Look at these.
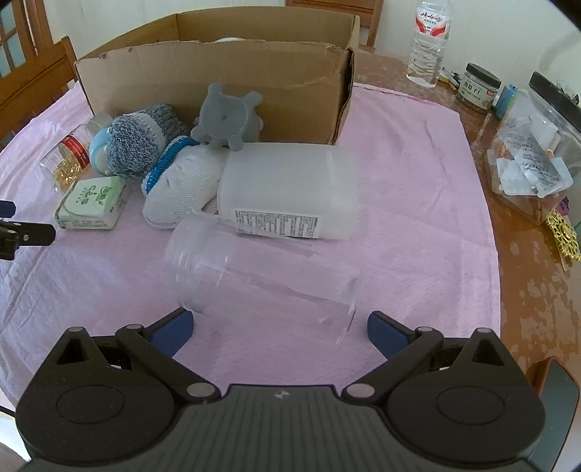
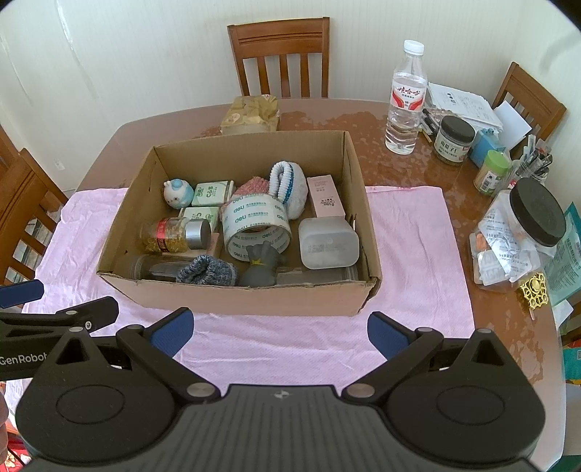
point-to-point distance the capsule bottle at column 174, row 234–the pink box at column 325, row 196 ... 21 centimeters
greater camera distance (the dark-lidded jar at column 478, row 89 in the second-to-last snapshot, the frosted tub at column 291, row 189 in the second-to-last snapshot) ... the dark-lidded jar
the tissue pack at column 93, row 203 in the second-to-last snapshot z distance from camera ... 17 centimeters
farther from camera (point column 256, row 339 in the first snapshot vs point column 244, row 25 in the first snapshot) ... point column 244, row 25 in the first snapshot
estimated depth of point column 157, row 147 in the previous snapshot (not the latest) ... 18 centimeters
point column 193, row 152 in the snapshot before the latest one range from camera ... 18 centimeters
